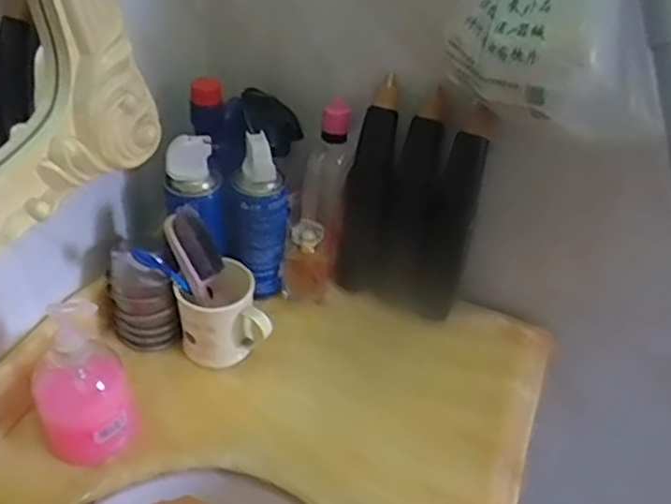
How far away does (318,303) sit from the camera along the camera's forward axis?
810 millimetres

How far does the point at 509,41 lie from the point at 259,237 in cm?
34.9

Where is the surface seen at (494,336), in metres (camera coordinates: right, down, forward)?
(0.189, 0.101, 0.790)

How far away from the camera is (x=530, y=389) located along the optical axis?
73.9 cm

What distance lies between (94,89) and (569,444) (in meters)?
0.712

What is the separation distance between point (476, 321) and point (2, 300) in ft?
1.712

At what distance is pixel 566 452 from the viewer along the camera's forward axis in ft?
2.868

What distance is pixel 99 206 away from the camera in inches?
27.59

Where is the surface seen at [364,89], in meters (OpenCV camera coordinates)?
(0.031, -0.173, 0.704)

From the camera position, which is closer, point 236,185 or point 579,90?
point 579,90

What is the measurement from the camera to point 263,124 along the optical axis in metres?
0.751

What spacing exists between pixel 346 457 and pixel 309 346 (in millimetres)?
141

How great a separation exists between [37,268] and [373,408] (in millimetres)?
369

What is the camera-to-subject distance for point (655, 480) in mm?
848

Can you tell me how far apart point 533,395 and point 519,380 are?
2.2 cm

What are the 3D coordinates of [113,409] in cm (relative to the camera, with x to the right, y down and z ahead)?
(-20.9, 14.8, 61.7)

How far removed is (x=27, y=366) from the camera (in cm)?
64.5

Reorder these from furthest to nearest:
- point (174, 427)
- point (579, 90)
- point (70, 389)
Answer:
1. point (174, 427)
2. point (70, 389)
3. point (579, 90)

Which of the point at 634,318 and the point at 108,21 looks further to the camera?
the point at 634,318

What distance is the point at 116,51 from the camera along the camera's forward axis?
1.894ft

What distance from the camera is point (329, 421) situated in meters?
0.687

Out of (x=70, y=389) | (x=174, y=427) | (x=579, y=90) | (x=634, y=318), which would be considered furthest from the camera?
(x=634, y=318)
